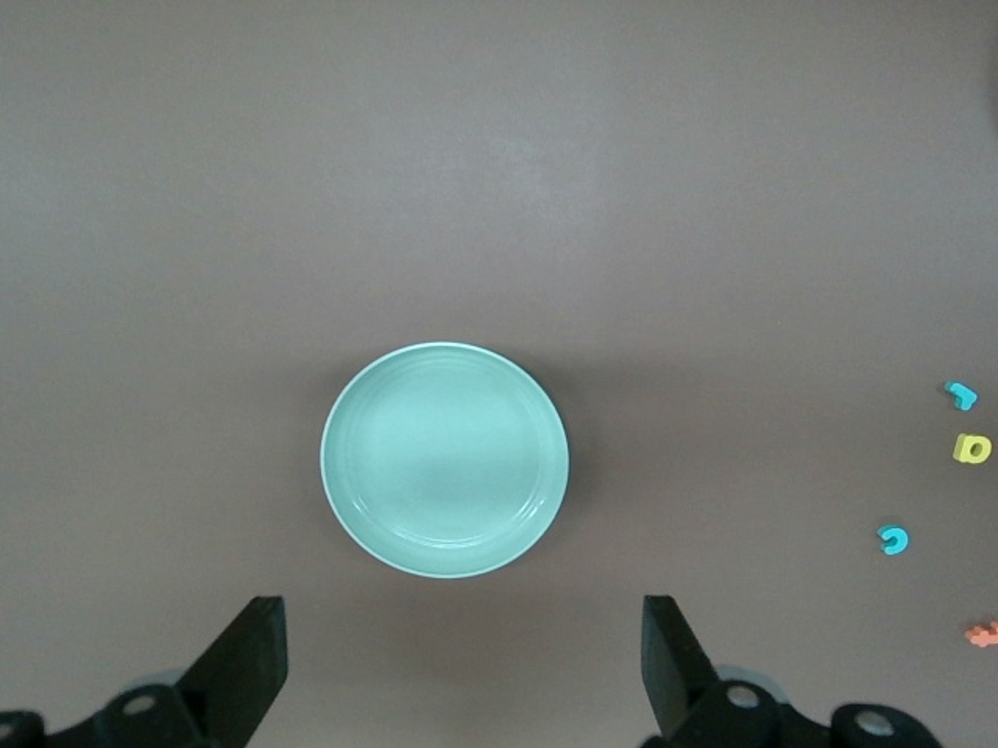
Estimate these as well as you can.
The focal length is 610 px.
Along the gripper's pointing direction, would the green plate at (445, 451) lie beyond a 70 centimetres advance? No
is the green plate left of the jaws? Yes
